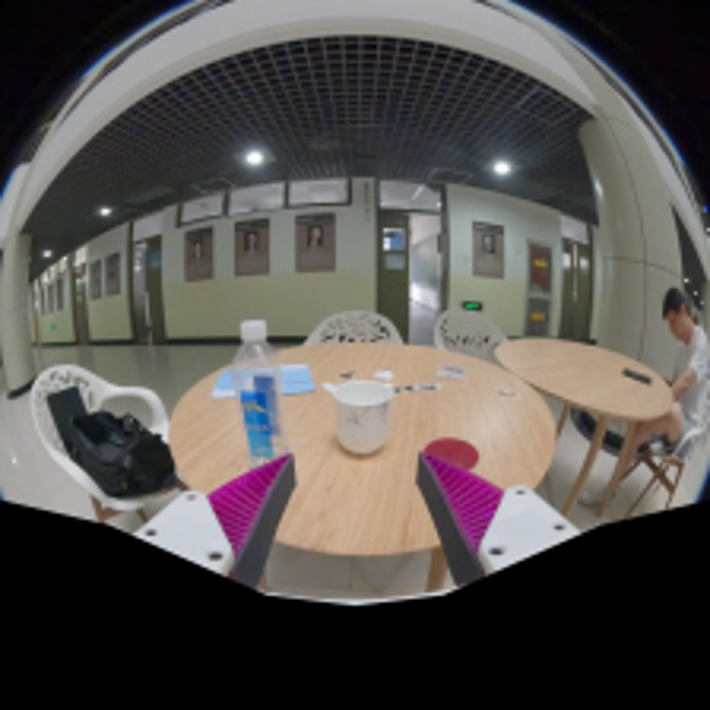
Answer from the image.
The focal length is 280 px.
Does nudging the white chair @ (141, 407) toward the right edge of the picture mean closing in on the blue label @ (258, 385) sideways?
yes
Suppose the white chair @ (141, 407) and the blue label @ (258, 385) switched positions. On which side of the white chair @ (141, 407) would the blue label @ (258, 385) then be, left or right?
left
